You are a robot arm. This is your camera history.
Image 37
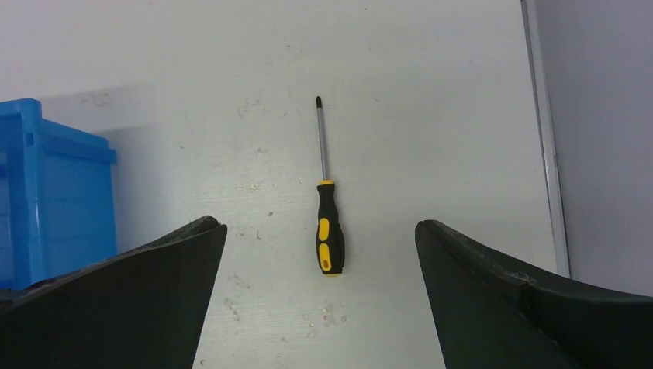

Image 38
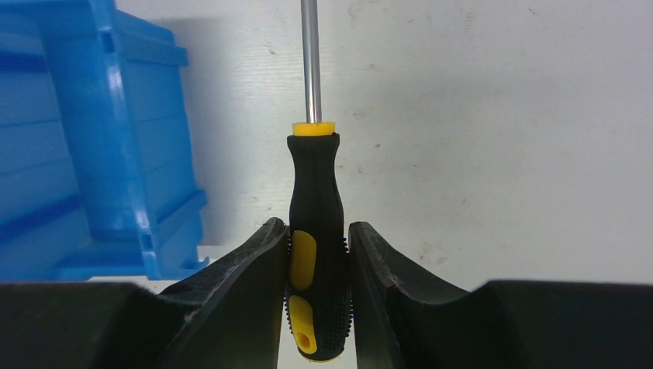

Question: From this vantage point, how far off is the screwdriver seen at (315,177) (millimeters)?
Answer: About 122mm.

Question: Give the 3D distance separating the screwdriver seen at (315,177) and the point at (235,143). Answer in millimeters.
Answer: About 233mm apart.

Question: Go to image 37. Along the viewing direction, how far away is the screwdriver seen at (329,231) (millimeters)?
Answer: Around 355mm.

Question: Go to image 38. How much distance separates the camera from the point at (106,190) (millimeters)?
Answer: Looks like 351mm.

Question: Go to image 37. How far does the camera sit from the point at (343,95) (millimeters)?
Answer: About 391mm.

